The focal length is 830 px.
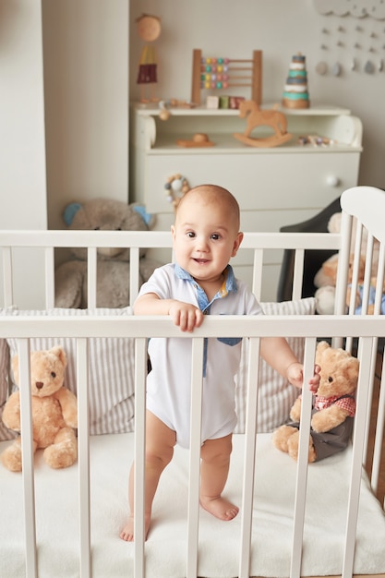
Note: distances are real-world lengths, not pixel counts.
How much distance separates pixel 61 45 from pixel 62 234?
134cm

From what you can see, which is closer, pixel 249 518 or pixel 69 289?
pixel 249 518

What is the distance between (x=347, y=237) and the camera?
1927mm

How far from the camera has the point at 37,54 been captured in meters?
2.72

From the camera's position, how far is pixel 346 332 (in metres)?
1.33

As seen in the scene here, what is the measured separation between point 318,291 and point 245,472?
57.0 inches

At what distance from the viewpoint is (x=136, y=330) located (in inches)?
50.6

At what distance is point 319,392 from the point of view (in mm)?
1812

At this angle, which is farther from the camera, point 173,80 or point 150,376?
point 173,80

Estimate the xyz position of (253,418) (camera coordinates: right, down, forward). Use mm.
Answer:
(99, 211, 1350)

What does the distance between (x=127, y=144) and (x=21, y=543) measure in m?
1.92

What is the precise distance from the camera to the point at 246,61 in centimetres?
328

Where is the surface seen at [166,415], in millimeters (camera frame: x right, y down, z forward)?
(-47, 232, 1518)

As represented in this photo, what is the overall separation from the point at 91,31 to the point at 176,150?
1.70ft

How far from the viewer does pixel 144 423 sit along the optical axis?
1.34 metres

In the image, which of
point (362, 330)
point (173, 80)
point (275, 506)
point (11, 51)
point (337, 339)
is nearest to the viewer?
point (362, 330)

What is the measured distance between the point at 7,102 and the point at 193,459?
1761 millimetres

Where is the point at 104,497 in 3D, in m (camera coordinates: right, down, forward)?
(-0.17, 0.40, 1.60)

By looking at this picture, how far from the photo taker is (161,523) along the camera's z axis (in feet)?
5.04

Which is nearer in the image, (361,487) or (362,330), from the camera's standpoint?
(362,330)

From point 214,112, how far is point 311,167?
42 cm

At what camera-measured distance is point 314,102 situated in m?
3.46

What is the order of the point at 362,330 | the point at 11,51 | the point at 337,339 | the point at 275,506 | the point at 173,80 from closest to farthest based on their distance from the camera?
the point at 362,330
the point at 275,506
the point at 337,339
the point at 11,51
the point at 173,80
